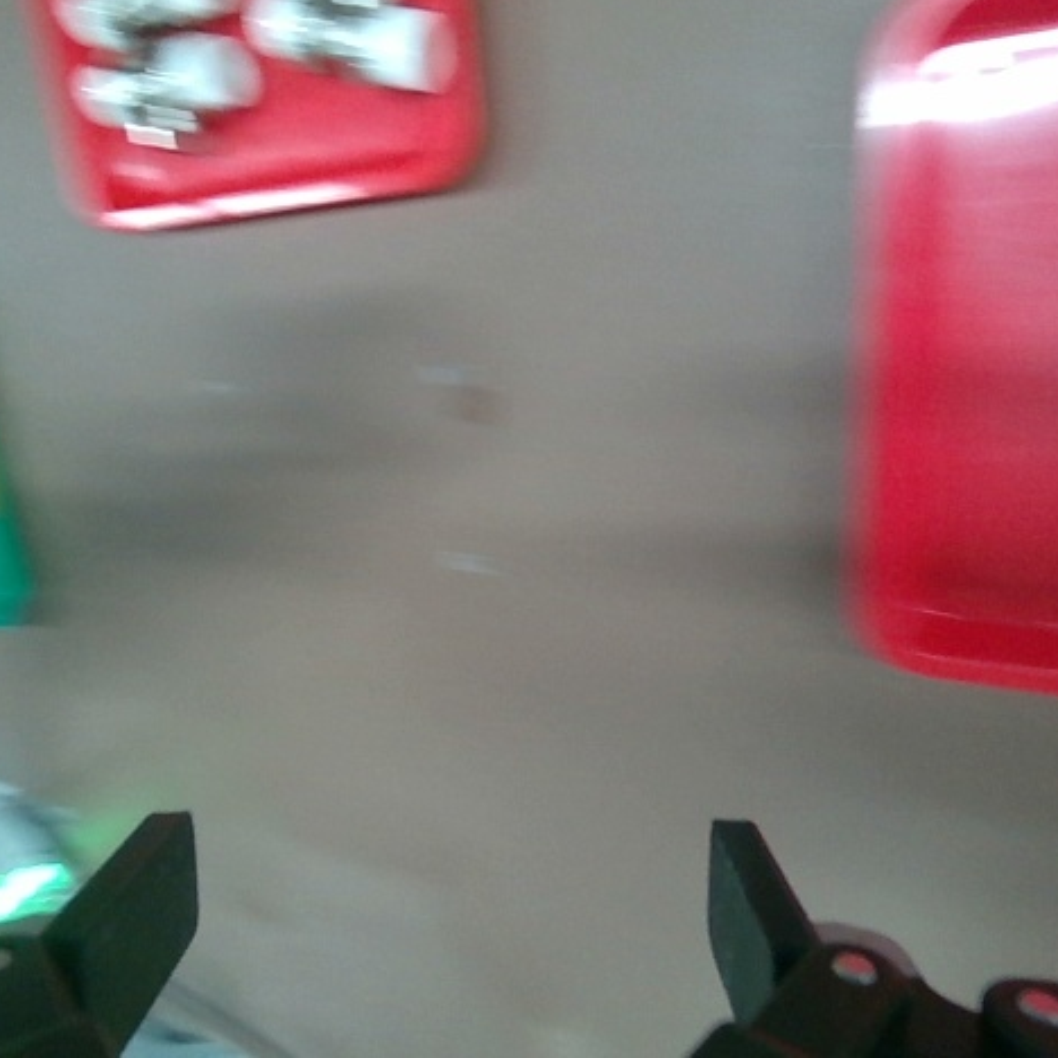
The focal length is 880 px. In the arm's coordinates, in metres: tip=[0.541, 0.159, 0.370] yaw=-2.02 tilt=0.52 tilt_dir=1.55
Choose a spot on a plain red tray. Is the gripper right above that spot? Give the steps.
Plain red tray: at (1047, 498)
Spot straight below the gripper: (808, 431)
Gap right in the picture: about 0.120 m
Gap up in the picture: about -0.022 m
Picture right, in the arm's axes = (cos(yaw), sin(yaw)) = (cos(-2.02), sin(-2.02)) = (-0.434, -0.901)
Picture up, in the arm's axes = (-sin(yaw), cos(yaw)) = (0.901, -0.434)
Move = gap right * picture right + gap up * picture up = 0.120 * (-0.434, -0.901) + (-0.022) * (0.901, -0.434) = (-0.072, -0.099) m
New position = tip + move = (0.541, 0.159) + (-0.072, -0.099) = (0.469, 0.060) m
Length of the move = sqrt((-0.072)^2 + (-0.099)^2) = 0.122 m
Lined up (within 0.02 m)? 0.122 >= 0.02, so no
